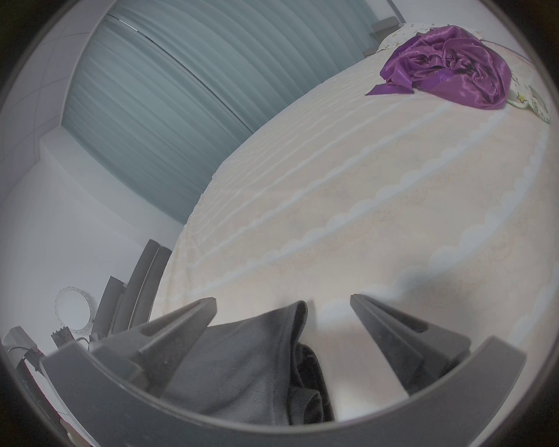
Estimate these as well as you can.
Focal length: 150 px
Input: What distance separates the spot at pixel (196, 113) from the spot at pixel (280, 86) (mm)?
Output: Estimated: 807 millimetres.
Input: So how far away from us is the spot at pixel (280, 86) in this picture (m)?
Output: Somewhere near 1.02 metres.
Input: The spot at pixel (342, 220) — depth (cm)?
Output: Maybe 14 centimetres.
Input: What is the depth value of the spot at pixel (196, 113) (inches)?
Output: Around 44 inches.
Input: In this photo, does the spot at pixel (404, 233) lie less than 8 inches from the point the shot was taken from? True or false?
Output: true
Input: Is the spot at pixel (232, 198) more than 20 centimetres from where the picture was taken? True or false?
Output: true
